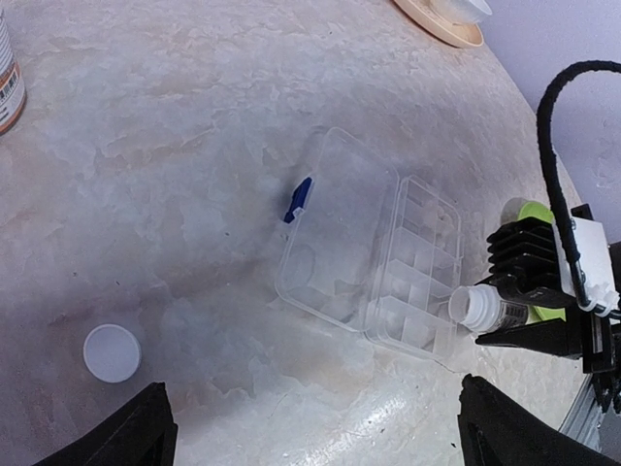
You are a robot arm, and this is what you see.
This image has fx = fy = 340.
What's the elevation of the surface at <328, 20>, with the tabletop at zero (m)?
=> around 0.000 m
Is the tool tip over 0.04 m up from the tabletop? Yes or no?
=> yes
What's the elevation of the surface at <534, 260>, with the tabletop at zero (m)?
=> around 0.116 m
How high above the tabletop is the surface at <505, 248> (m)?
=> around 0.106 m
